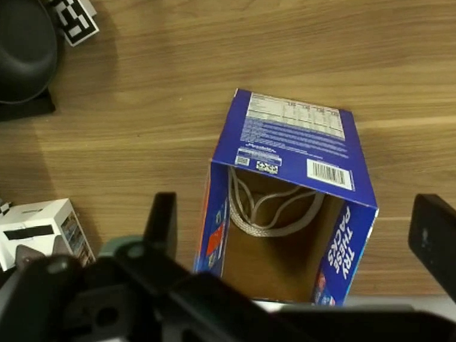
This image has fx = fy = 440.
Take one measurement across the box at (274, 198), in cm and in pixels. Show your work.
True span ≈ 16.3 cm
Edges: (207, 185), (374, 219)
Apparent span = √((374 - 207)² + (219 - 185)²) = 170 px
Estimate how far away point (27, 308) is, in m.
0.09
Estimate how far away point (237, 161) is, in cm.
41.5
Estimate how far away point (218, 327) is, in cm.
8.1
